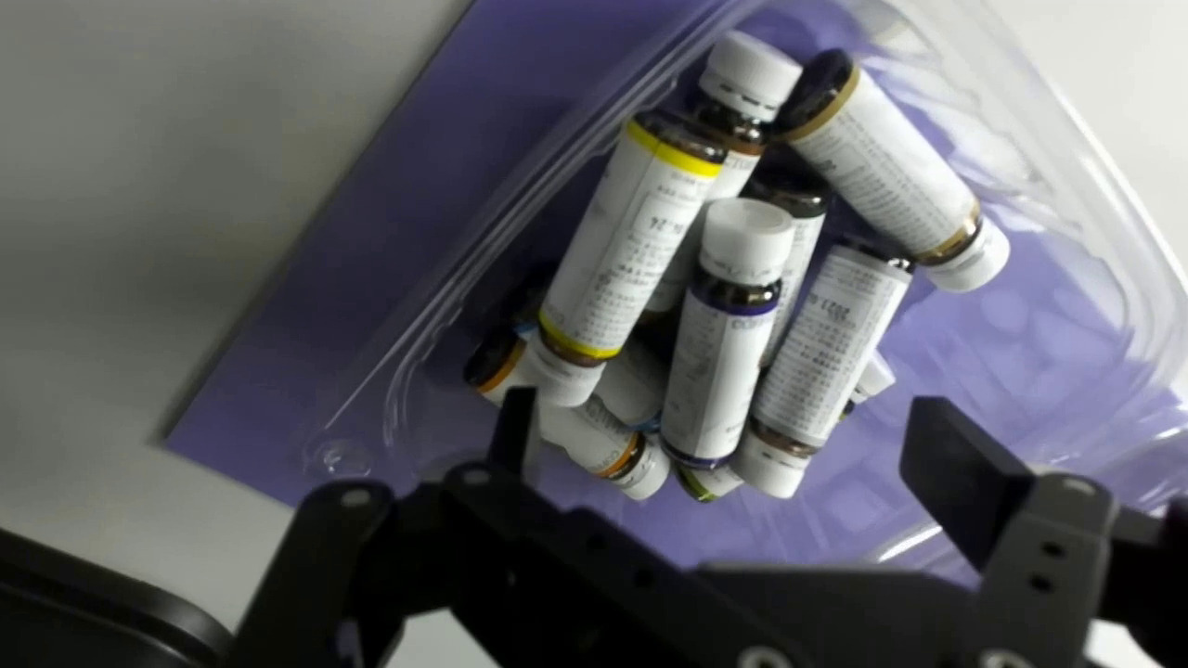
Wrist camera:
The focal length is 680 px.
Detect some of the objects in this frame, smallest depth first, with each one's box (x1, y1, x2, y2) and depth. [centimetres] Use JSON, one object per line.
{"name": "small brown glass bottle", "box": [525, 110, 726, 406], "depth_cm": 15.1}
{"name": "small brown glass bottle", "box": [646, 31, 801, 318], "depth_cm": 16.1}
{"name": "small brown glass bottle", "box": [777, 49, 1010, 292], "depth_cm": 16.4}
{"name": "small brown glass bottle", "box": [661, 199, 794, 469], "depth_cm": 17.3}
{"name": "small brown glass bottle", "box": [743, 145, 832, 367], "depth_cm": 17.9}
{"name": "purple sheet", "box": [167, 0, 687, 504], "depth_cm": 18.0}
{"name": "small brown glass bottle", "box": [730, 239, 912, 497], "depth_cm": 19.1}
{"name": "clear plastic container", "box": [171, 0, 1188, 571], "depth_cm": 19.6}
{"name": "small brown glass bottle", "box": [839, 351, 897, 421], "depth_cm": 21.3}
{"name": "small brown glass bottle", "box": [463, 329, 671, 500], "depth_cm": 22.3}
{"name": "small brown glass bottle", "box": [676, 464, 742, 504], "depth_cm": 23.6}
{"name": "black plastic tray", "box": [0, 530, 232, 668], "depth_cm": 28.9}

